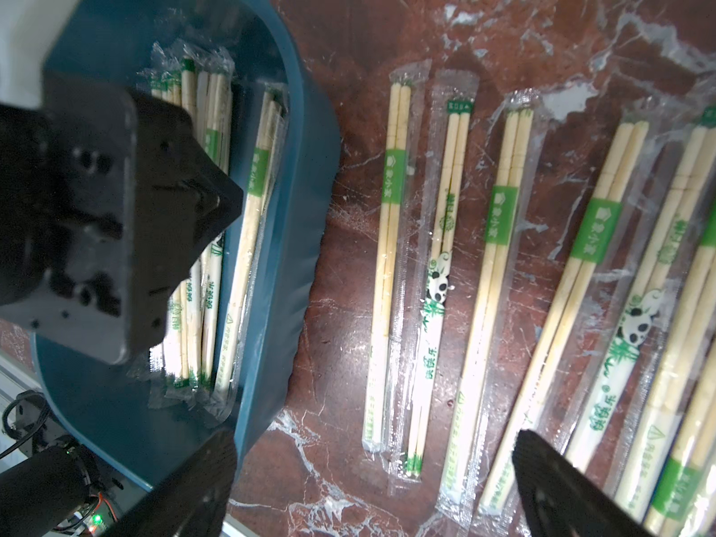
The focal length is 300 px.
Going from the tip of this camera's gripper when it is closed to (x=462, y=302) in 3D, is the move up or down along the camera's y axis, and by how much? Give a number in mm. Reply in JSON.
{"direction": "up", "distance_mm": 33}

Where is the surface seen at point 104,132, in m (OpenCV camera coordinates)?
(-0.062, -0.031, 0.077)

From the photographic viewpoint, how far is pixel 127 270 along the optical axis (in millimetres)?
82

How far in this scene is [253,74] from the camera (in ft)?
0.61

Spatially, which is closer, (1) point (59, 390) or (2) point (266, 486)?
(1) point (59, 390)

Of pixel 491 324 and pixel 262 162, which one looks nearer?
pixel 491 324

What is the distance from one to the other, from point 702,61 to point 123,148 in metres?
0.21

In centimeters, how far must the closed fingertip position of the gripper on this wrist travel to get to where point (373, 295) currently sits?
9.7

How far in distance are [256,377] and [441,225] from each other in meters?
0.12

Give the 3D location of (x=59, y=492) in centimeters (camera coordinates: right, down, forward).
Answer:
(-26.3, 18.5, 27.9)

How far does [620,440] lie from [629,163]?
0.411 feet

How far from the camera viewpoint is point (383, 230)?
0.561 ft

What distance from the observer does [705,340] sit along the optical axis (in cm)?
12.6

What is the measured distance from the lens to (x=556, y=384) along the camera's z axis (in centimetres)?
15.1

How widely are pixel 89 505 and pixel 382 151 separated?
0.40 m

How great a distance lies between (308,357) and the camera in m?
0.21

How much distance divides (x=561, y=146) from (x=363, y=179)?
0.10 metres

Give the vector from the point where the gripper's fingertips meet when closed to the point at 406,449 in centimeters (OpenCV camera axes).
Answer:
(2.5, 5.5, 9.3)

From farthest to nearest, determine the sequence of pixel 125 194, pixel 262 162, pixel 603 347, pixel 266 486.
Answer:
1. pixel 266 486
2. pixel 262 162
3. pixel 603 347
4. pixel 125 194

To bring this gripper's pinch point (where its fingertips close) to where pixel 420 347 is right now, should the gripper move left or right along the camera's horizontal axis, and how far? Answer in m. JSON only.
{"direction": "right", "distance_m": 0.031}

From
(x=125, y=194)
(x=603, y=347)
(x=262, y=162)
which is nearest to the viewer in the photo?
(x=125, y=194)

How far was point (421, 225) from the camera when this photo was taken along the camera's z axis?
166 millimetres

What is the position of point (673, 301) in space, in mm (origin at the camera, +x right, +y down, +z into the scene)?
(144, 14, 130)

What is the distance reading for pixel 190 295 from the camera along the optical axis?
210 millimetres

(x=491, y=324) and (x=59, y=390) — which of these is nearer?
(x=491, y=324)

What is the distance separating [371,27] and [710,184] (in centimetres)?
17.2

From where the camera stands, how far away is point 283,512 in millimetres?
234
